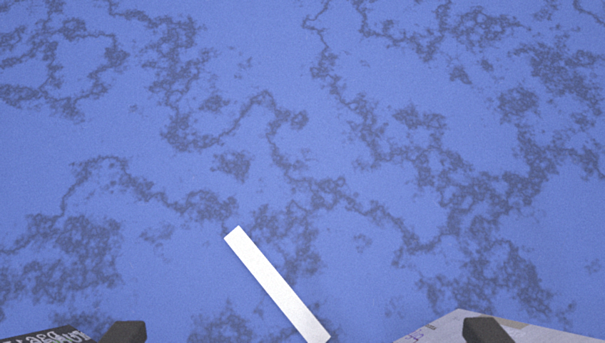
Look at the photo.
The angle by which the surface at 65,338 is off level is 90 deg.
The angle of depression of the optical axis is 72 deg.
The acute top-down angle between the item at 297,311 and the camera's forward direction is 42 deg.
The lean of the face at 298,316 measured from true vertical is 90 deg.
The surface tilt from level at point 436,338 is 90 deg.
